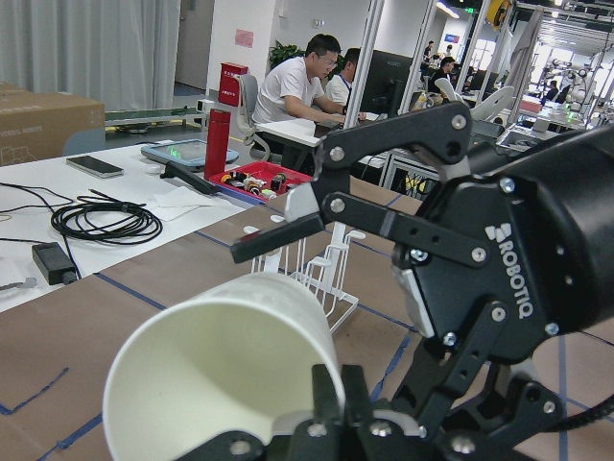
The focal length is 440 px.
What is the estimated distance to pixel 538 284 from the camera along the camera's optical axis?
0.180 meters

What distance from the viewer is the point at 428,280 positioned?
6.99 inches

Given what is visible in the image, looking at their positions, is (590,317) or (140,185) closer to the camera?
(590,317)

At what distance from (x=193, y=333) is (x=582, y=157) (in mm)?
176

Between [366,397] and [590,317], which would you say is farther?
[590,317]

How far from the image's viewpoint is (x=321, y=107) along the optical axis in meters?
3.084

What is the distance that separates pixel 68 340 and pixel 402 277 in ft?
1.792

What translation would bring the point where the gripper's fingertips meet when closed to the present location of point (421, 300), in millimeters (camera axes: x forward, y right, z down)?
(20, 33, -30)

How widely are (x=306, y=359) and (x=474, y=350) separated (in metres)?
0.076

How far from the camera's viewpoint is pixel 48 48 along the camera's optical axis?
135.21 inches

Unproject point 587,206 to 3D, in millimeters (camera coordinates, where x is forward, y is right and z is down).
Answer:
(161, 101, -9)

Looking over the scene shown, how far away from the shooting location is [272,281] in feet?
0.654

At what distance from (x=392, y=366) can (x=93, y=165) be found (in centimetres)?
108.7

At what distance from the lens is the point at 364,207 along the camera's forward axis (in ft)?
0.553

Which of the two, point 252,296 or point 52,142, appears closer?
point 252,296

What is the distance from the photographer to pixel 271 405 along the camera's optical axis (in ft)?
0.698

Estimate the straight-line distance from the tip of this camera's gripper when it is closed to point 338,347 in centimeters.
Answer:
53.1

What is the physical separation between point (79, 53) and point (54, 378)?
152.99 inches

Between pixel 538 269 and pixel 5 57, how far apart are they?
3984 mm

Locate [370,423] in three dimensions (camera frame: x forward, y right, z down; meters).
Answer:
(0.117, 0.016, 0.050)

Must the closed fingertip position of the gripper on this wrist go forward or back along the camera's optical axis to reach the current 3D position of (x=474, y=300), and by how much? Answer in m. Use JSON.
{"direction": "forward", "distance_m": 0.020}

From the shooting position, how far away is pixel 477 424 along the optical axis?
7.62 inches

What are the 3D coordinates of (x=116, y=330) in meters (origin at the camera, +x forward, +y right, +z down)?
(0.614, -0.266, 0.136)

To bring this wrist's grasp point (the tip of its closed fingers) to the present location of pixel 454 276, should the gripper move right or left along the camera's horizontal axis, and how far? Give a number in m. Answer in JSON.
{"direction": "right", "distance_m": 0.045}

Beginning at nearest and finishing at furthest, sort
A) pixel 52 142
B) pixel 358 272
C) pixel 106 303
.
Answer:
pixel 106 303
pixel 358 272
pixel 52 142

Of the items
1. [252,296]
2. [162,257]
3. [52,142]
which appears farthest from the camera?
[52,142]

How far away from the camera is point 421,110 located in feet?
0.563
